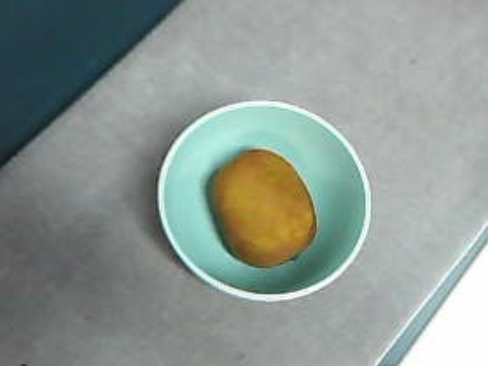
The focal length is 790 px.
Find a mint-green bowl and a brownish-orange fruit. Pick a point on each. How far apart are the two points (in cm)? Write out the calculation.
Mint-green bowl: pixel (284, 128), depth ~ 47.4 cm
Brownish-orange fruit: pixel (257, 193), depth ~ 45.5 cm
Difference across the image ~ 4.2 cm
Depth difference = 47.4 - 45.5 = 1.9 cm
Straight-line distance = sqrt(difference across the image**2 + depth difference**2) = sqrt(4.2**2 + 1.9**2) = 4.6 cm
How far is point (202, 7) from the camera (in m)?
0.543
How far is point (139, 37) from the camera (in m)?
0.527
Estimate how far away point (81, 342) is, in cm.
45.7
